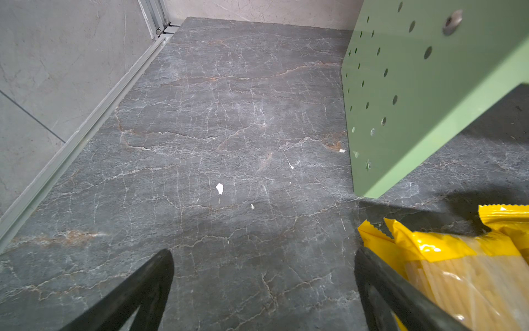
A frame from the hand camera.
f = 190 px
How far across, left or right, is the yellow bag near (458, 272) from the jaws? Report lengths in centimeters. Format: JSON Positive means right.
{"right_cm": 9.2}

